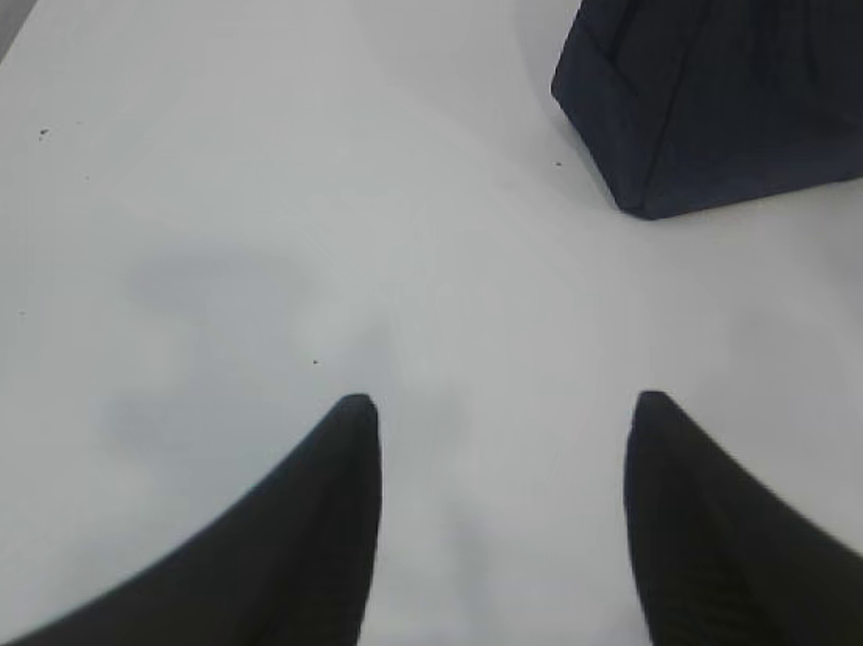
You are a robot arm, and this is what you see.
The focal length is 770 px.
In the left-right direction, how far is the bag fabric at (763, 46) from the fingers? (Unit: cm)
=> Approximately 12.8 cm to the right.
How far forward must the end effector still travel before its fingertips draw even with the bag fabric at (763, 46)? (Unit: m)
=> I'd say 0.281 m.
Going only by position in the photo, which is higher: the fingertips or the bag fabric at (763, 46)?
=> In the photo, the bag fabric at (763, 46) appears higher than the fingertips.
